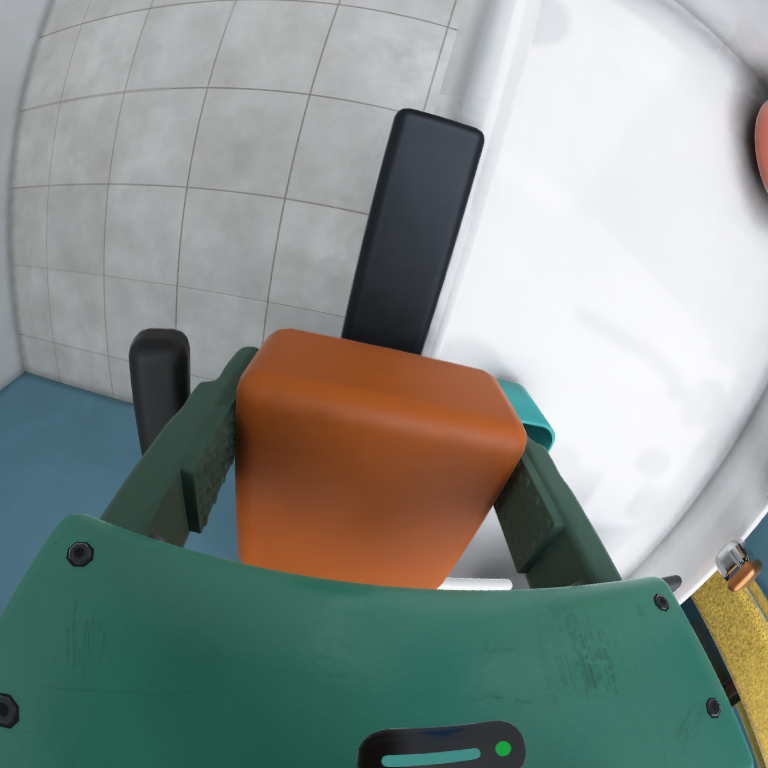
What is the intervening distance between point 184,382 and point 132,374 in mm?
17

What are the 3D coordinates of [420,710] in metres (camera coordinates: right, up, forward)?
(0.004, -0.036, 0.030)

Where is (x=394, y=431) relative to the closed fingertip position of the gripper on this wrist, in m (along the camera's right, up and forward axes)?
(0.007, -0.008, -0.052)

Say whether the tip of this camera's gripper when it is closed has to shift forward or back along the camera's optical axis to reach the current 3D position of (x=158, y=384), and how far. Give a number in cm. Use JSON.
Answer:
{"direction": "back", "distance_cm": 4.8}

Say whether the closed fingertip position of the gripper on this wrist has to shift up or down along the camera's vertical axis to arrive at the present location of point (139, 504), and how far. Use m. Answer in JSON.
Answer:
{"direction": "down", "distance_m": 0.019}

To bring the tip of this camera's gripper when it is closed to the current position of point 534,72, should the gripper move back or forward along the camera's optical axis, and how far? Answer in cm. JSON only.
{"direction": "forward", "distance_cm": 4.6}

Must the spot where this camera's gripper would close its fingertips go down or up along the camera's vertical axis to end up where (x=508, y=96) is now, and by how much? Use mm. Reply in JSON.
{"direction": "up", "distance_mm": 126}

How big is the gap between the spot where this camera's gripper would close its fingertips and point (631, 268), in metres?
0.276

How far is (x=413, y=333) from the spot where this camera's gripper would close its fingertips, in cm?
2.9

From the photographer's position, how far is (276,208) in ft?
2.934

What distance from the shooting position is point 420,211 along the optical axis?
12.4cm

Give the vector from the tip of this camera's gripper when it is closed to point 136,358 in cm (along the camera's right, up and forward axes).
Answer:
(-6.9, 1.1, -5.4)

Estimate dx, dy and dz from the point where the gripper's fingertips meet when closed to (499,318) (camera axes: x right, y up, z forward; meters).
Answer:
(0.098, 0.057, 0.143)

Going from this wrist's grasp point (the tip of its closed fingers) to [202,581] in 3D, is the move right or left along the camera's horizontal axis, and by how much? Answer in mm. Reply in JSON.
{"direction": "left", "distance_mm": 19}

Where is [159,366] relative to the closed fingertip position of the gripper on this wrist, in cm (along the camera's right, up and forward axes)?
(-6.2, 0.9, -5.0)

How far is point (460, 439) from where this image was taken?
0.096 metres

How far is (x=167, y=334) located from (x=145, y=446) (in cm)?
4.0

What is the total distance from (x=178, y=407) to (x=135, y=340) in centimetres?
2.5

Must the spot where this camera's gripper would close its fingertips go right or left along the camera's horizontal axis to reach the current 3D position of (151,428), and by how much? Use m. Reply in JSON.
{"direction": "left", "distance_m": 0.072}

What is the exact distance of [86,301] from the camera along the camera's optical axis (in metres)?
0.972
